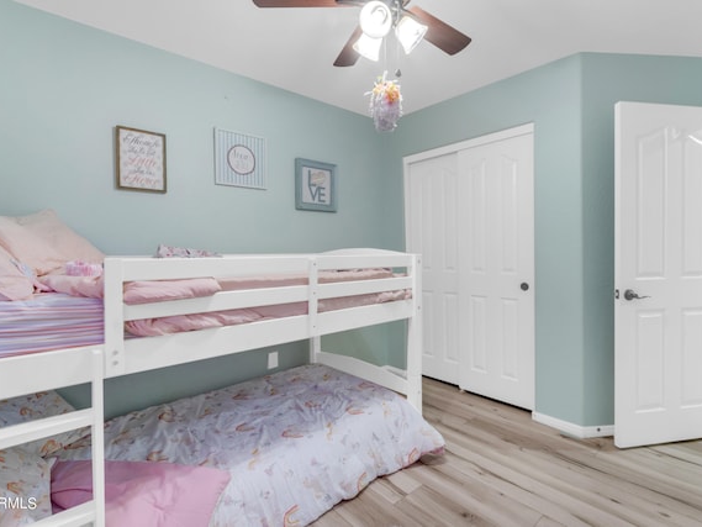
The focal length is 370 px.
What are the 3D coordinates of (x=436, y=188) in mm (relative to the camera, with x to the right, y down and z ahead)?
(737, -654, 3231)

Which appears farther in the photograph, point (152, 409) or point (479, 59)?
point (479, 59)

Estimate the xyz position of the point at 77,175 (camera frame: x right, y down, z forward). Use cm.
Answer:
(-146, -47, 194)

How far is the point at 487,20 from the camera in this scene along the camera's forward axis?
6.52 ft

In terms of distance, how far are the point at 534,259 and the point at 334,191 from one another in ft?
5.30

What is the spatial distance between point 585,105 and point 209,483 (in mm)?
2821

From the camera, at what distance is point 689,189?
7.30 feet

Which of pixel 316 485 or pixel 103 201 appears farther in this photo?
pixel 103 201

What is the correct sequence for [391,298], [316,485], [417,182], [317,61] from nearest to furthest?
[316,485] < [391,298] < [317,61] < [417,182]

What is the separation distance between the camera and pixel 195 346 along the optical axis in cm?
129

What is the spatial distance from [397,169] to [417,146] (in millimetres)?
281

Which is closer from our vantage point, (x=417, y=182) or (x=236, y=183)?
(x=236, y=183)

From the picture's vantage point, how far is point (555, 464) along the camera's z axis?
79.5 inches

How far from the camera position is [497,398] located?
111 inches

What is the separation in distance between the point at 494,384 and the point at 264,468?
1.98 m

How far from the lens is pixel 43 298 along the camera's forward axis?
3.53ft

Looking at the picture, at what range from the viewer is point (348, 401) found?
80.6 inches

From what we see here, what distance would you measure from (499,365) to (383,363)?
1.08 meters

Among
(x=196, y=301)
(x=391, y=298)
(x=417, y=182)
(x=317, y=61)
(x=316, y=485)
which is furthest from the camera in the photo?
(x=417, y=182)

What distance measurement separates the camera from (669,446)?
2209 mm

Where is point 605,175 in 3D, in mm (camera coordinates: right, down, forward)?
(1572, -542, 2326)

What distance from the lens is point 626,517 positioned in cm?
161

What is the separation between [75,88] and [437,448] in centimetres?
276
